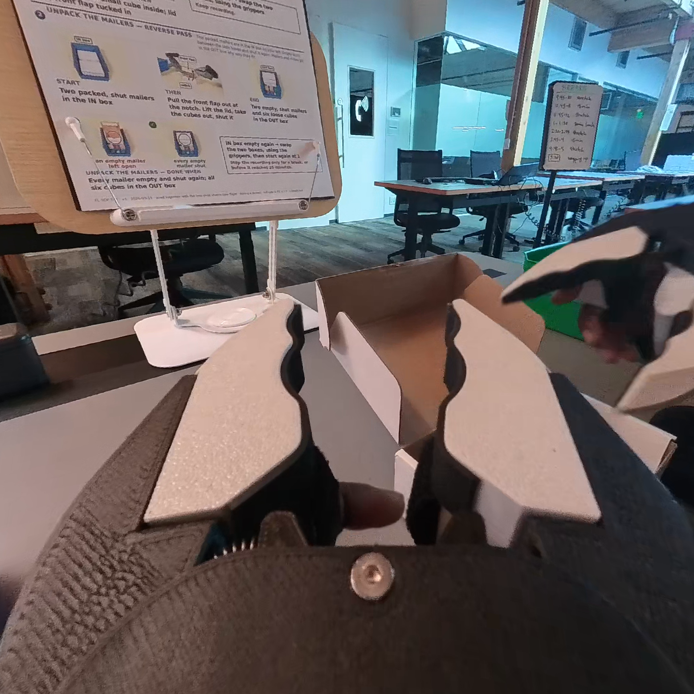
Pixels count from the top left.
Question: Depth estimate for the point at (x=438, y=161), please.
Answer: 3.22 metres.

Question: Depth estimate for the point at (x=400, y=300), please.
Answer: 0.31 metres.

Question: Depth estimate for the point at (x=132, y=258), please.
Answer: 1.80 metres.

Question: Depth estimate for the point at (x=438, y=14), please.
Answer: 4.40 metres.

Question: Depth estimate for the point at (x=508, y=120), please.
Answer: 3.97 metres.

